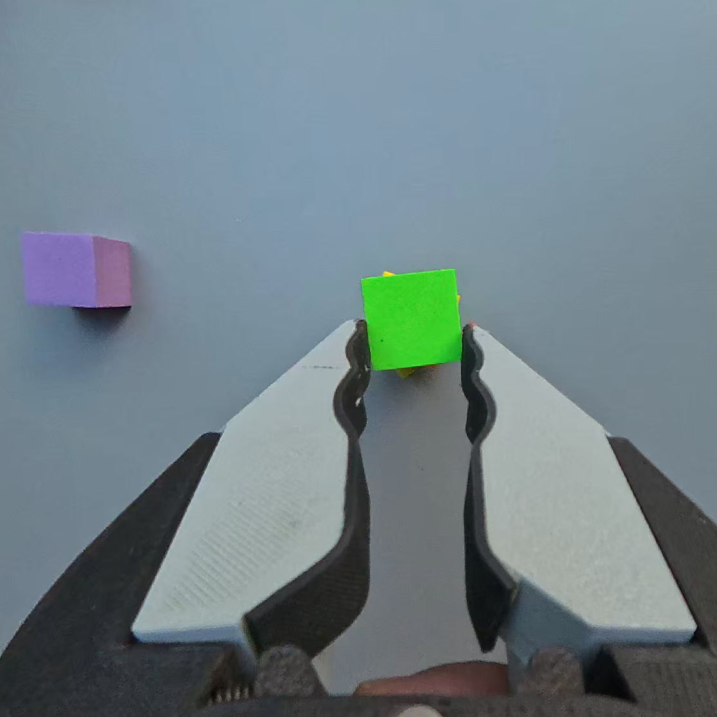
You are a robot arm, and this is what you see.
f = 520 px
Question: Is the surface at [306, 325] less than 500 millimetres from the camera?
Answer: yes

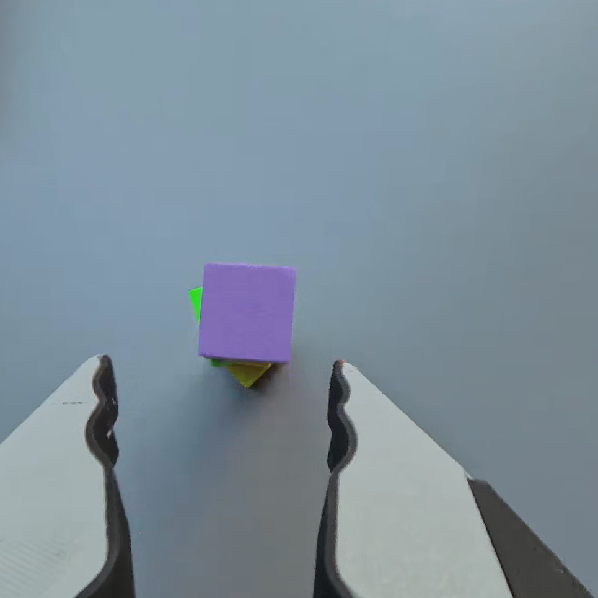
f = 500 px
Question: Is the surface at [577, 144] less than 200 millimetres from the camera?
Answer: no

